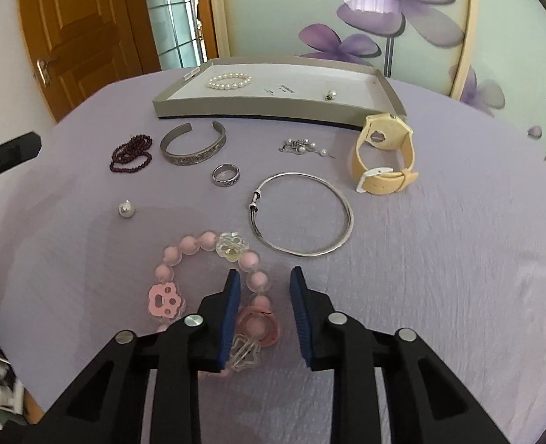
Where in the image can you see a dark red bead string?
(130,154)

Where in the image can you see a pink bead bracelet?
[205,274]

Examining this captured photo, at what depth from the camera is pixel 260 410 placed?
3.42 inches

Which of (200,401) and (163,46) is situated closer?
(200,401)

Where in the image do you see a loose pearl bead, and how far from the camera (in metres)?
(126, 208), 0.156 metres

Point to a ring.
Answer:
(225, 174)

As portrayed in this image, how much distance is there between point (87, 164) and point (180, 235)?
7.58 inches

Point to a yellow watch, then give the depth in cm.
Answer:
[385,153], 19.7 cm

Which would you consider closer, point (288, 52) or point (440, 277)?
point (440, 277)

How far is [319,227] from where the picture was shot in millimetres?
150

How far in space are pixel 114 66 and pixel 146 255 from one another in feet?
5.394

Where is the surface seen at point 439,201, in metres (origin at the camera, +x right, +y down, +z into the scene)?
(0.143, -0.017, 0.162)

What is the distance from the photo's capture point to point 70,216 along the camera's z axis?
164 millimetres

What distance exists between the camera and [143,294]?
123 mm

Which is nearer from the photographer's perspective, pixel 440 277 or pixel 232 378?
pixel 232 378

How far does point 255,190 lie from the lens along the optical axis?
0.162 m

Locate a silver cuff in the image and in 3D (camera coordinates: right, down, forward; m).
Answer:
(193,148), at (-0.076, -0.071, 0.207)

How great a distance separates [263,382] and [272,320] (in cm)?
3.4

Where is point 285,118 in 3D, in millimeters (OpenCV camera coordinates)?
(14, -111, 233)

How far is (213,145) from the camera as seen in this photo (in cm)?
19.5

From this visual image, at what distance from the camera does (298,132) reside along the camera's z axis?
0.711 ft

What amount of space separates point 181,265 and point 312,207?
9.5cm

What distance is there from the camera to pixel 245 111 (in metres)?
0.227
